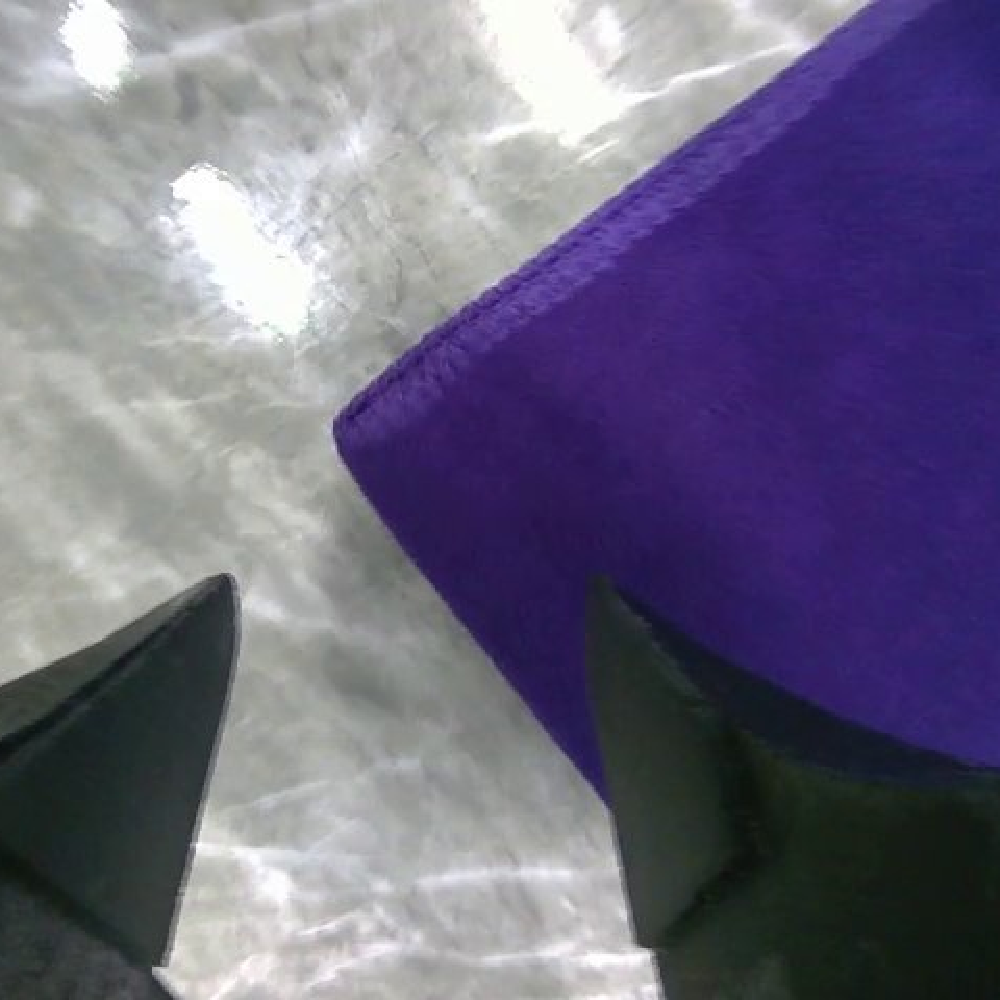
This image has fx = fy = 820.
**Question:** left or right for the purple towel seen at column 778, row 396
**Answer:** right

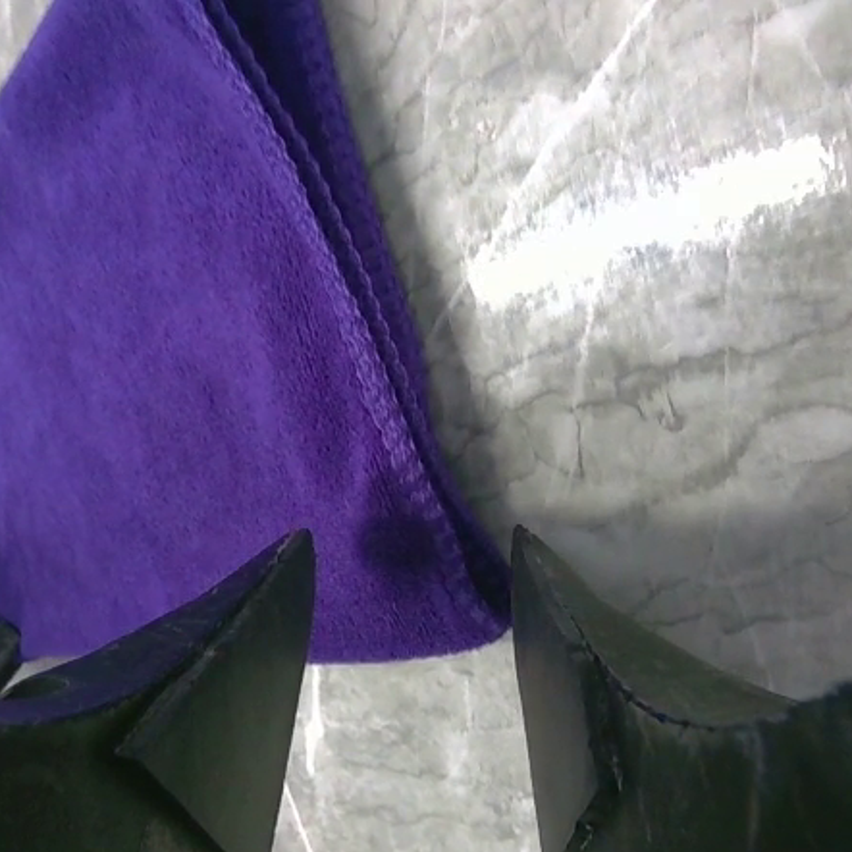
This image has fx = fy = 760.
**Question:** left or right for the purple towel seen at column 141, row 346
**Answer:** left

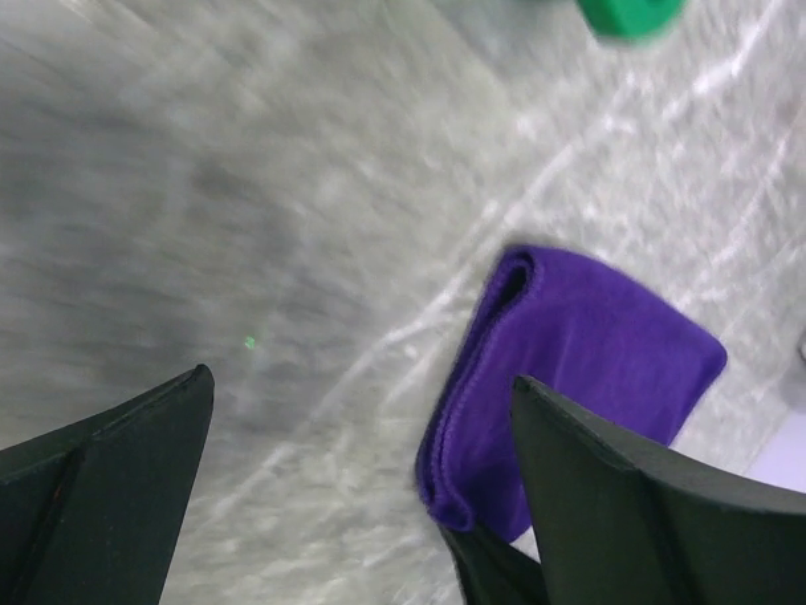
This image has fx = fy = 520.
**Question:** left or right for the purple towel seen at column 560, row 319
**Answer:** right

